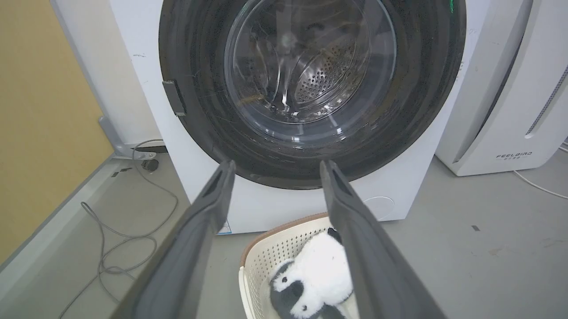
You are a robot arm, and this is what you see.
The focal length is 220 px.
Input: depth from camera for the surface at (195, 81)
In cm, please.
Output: roughly 37.0 cm
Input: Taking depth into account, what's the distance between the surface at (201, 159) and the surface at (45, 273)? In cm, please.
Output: roughly 66.9 cm
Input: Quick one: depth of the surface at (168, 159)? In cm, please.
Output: roughly 106.4 cm
